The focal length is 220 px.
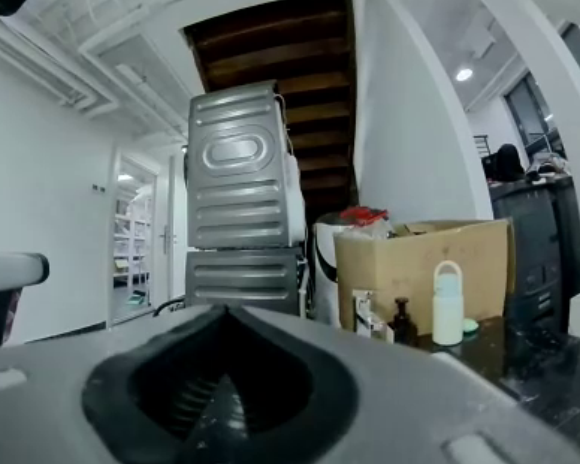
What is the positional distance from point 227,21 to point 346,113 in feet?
4.231

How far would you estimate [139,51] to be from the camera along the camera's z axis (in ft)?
3.965

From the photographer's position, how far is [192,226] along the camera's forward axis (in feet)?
3.236

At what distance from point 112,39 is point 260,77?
1255mm

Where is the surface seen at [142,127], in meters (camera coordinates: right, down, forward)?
(-1.853, -1.330, 2.272)

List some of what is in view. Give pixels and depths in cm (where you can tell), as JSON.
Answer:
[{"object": "dark counter", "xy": [540, 364]}, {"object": "small dark pump bottle", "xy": [402, 322], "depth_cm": 62.3}]

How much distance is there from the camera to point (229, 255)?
0.974 meters

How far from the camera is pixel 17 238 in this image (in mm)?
924

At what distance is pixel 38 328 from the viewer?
1.061 m

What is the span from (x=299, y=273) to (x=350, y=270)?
0.212 meters

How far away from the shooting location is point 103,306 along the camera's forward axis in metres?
1.813

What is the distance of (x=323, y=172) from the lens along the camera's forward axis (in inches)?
100.13

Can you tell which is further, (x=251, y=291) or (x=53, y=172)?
(x=53, y=172)

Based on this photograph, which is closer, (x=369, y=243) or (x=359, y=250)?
(x=369, y=243)

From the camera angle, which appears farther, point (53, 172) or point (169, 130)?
point (169, 130)

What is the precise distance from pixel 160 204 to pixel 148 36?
1907 mm

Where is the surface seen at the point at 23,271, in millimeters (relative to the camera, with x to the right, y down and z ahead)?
(-182, 39, 90)

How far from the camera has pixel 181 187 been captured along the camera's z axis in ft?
8.484
